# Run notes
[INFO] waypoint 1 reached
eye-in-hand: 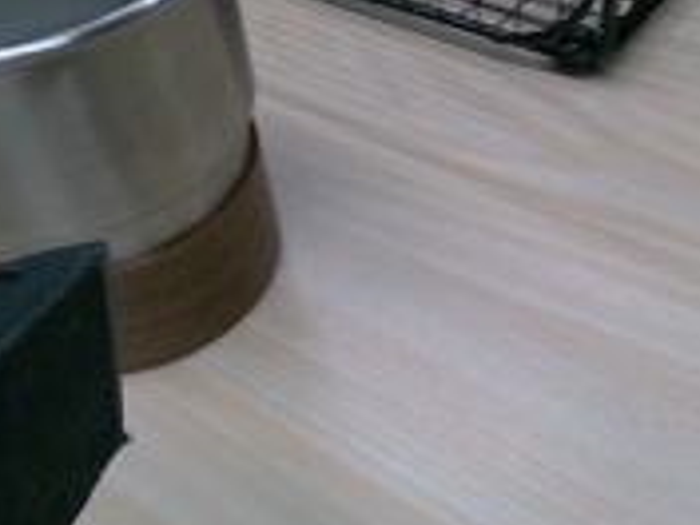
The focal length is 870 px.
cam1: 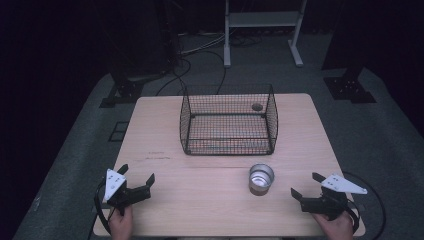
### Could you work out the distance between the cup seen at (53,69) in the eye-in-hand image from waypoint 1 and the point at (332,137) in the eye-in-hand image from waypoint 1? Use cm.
11 centimetres

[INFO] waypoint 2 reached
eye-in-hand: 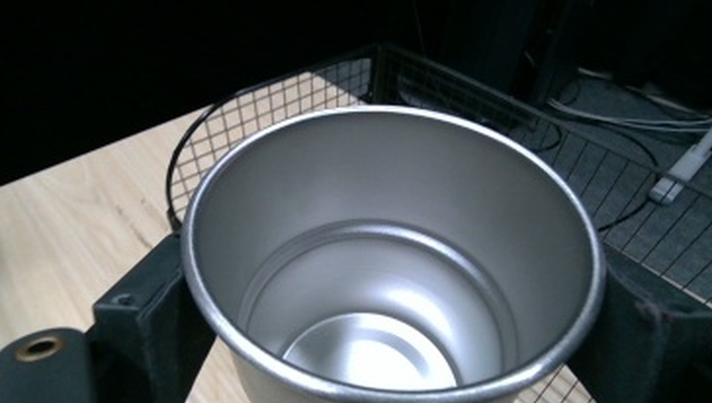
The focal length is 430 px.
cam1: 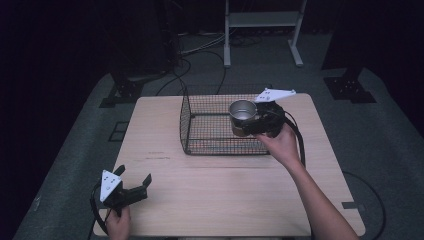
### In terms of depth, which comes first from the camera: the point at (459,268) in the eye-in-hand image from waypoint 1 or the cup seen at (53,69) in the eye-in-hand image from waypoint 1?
the cup seen at (53,69) in the eye-in-hand image from waypoint 1

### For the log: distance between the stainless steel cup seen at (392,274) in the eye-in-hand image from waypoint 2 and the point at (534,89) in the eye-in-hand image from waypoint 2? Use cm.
168 centimetres

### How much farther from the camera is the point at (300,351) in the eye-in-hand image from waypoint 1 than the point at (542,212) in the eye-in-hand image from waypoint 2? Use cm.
10 centimetres

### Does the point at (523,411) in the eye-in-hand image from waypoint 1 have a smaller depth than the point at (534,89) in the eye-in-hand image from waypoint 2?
yes

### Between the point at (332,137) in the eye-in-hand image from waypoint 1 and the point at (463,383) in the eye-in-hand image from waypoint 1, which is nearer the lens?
the point at (463,383) in the eye-in-hand image from waypoint 1

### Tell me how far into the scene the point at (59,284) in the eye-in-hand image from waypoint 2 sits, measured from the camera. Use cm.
35 centimetres

